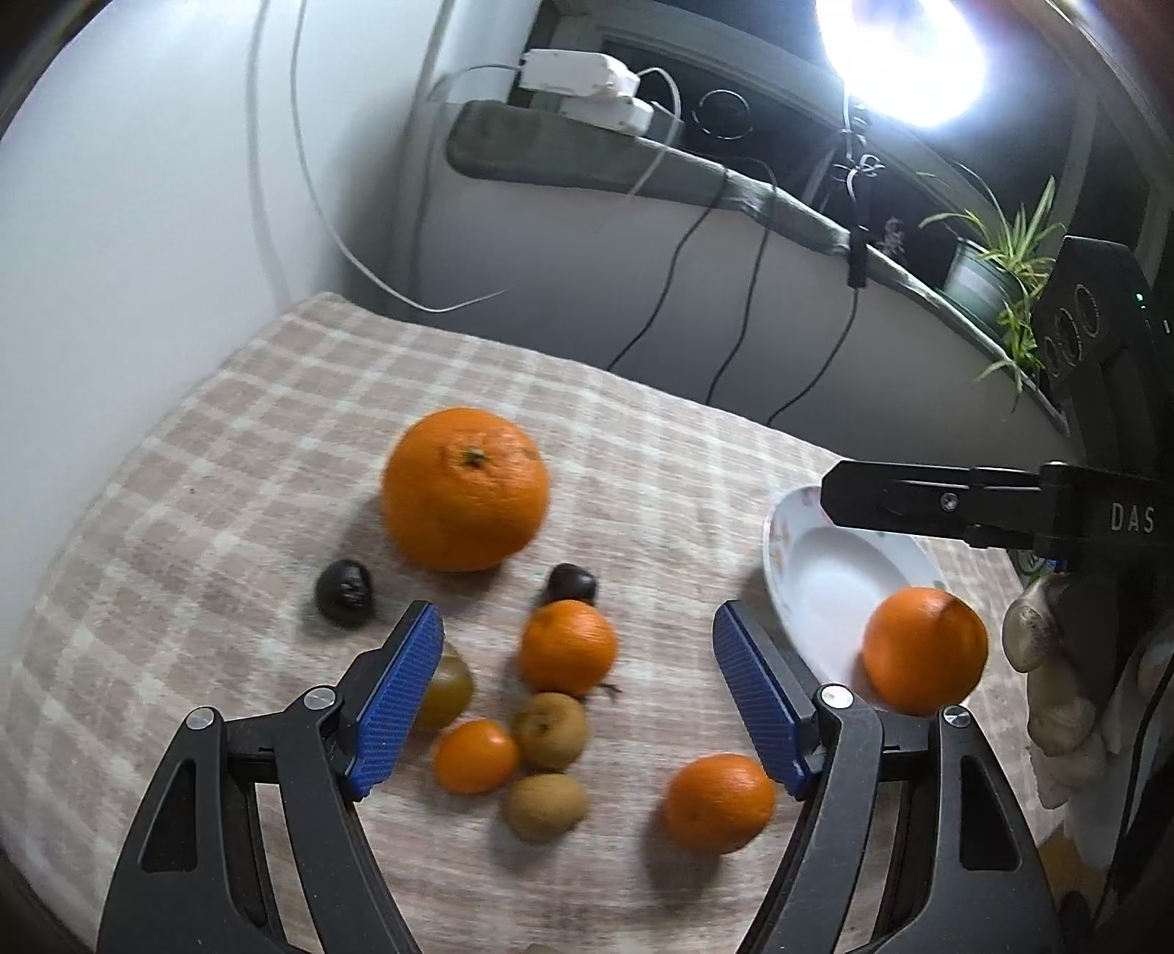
With the camera turning rightward, would whatever is at the centre of the current view leave the shot later or earlier than the floral white plate at (x=829, y=574)? -> earlier
Is the floral white plate at (x=829, y=574) more or less of a hazard to an arm working on the left side of the view than to one on the right? -> less
